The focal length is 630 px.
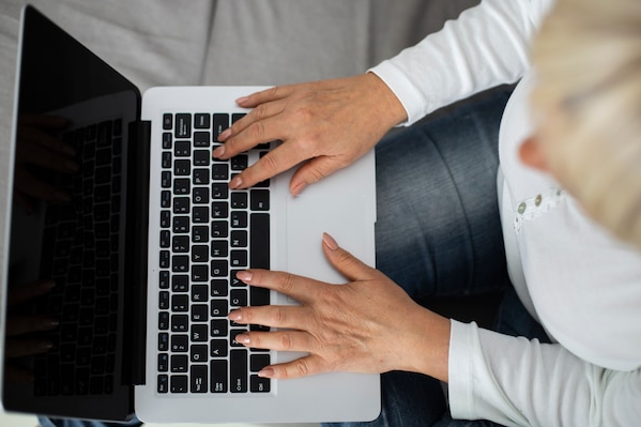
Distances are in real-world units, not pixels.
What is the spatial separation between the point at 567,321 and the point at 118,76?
679 millimetres

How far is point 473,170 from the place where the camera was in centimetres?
104

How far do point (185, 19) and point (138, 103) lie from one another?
0.37 m

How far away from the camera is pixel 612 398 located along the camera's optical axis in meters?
0.76

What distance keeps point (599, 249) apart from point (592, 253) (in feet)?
0.04

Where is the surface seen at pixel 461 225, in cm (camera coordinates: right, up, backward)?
(23, -2, -104)

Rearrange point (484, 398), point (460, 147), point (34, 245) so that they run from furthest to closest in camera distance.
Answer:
point (460, 147), point (484, 398), point (34, 245)

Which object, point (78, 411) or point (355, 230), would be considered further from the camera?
point (355, 230)

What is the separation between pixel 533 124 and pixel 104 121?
22.3 inches

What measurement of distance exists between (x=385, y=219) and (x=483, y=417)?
0.34m

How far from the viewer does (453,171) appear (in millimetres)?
1046

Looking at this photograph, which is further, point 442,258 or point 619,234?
point 442,258

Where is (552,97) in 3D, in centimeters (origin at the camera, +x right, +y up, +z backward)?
(17, 8, -45)

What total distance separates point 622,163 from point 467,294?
2.43ft

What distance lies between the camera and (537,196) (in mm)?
807

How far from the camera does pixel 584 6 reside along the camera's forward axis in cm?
44

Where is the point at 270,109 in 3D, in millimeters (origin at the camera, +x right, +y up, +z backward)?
(-74, 152, -923)

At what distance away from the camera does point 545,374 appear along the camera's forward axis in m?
0.82

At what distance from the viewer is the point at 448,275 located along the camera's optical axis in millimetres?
1081

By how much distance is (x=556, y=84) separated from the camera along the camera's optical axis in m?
0.45

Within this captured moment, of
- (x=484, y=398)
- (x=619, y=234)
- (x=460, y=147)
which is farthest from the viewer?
(x=460, y=147)

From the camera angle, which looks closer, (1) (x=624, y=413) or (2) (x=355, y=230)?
(1) (x=624, y=413)

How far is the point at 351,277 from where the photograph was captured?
886 millimetres
